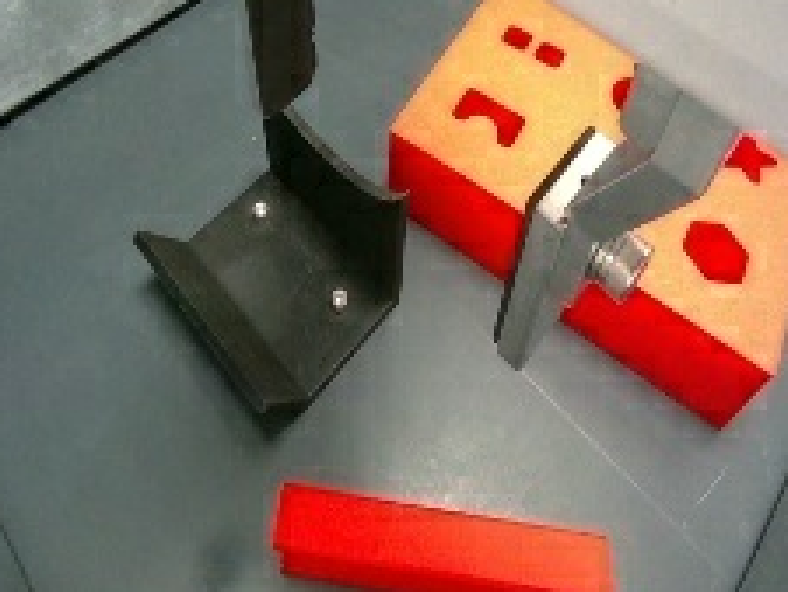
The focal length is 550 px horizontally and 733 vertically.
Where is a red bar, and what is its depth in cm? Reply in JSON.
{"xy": [509, 565], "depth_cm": 23.8}
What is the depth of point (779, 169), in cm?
32.8
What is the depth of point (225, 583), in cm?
26.9
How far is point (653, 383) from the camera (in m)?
0.32
